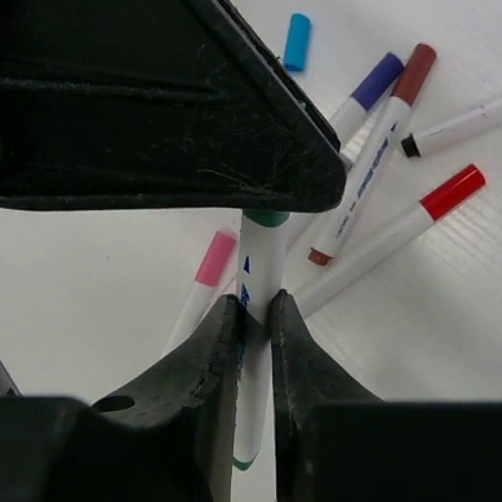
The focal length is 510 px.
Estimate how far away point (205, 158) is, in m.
0.106
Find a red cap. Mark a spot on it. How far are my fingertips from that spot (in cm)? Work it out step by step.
Where the fingertips would meet: at (256, 306), depth ~ 14.9 cm
Red cap: at (469, 181), depth ~ 23.5 cm
Forward = object depth - fingertip depth = 23.5 - 14.9 = 8.6 cm
Right of the fingertips ~ 9.5 cm
Down from the fingertips ~ -4.6 cm
Total distance = sqrt(forward**2 + right**2 + down**2) = sqrt(8.6**2 + 9.5**2 + (-4.6)**2) = 13.6 cm
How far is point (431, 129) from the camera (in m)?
0.250
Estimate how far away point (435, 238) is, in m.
0.243
